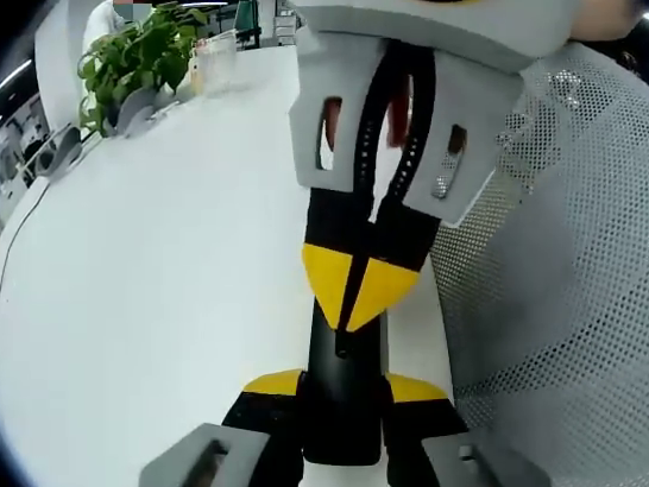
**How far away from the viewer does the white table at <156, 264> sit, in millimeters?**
The depth is 173 millimeters.

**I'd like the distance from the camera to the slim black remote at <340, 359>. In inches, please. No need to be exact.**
The slim black remote at <340, 359> sits about 5 inches away.

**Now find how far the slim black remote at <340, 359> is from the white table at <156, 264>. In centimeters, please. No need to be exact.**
About 16 centimeters apart.

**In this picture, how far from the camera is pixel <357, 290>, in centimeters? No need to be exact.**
I'd say 11 centimeters.

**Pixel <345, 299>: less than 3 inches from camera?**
No

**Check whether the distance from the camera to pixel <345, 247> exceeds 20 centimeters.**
No

